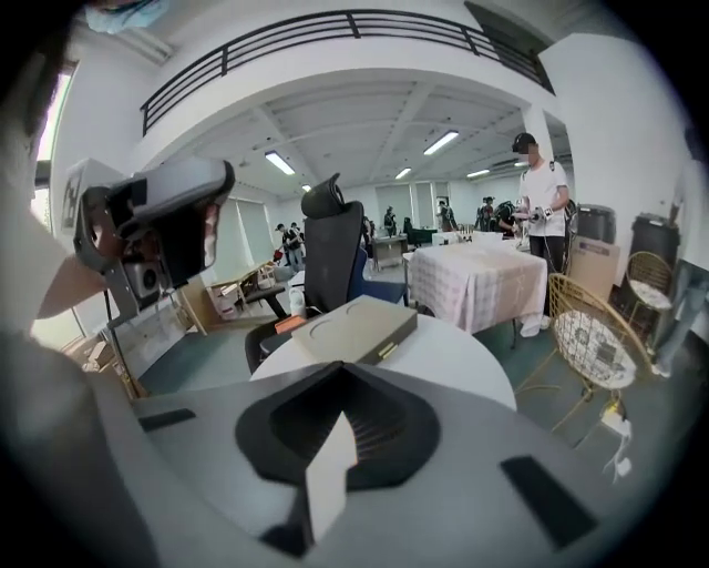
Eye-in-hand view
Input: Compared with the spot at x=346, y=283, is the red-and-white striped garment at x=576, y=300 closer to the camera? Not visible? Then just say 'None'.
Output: None
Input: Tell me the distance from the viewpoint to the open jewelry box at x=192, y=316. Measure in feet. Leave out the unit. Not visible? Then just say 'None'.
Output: None
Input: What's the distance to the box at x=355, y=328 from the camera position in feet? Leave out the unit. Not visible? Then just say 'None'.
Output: 1.1
